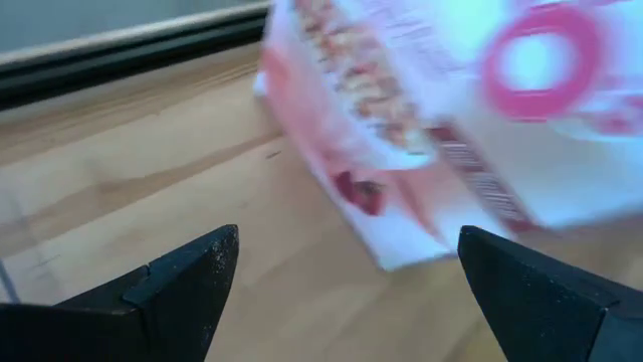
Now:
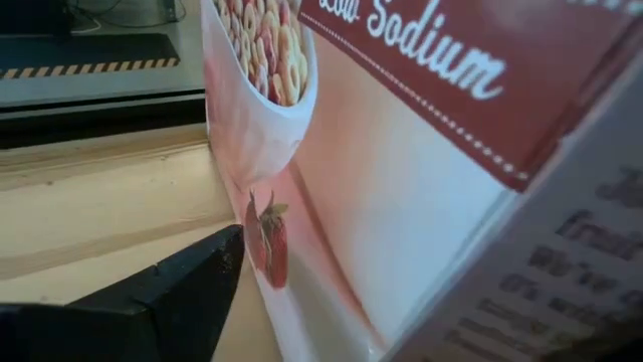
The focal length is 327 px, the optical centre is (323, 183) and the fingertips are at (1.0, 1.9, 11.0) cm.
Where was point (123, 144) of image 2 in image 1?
[193, 72]
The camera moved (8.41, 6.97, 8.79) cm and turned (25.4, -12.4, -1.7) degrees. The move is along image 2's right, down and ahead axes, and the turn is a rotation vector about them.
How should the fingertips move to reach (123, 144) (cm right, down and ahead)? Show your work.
Same point in image 1: (193, 72)
Lens distortion: small
Without the rotation = (193, 72) rotated by (-25.4, 12.4, 1.7) degrees = (275, 221)
Disparity in x = 275 - 123 = 152 px
Pixels from centre = 275 - 323 = -48 px
Depth = (focal length * move right - pixels from centre * move ahead) / disparity = (327 * 8.41 - (-48) * 8.79) / 152 = (2750.07 - (-421.92)) / 152 = 3171.99 / 152 = 20.9 cm
Right of the camera ~ -13.0 cm
Down from the camera ~ -2.5 cm
Offset = (right, down, depth) - fingertips = (-13.0, -2.5, 20.9) - (1.0, 1.9, 11.0) = (-14.0, -4.4, 9.9) cm
Between the fingers? no
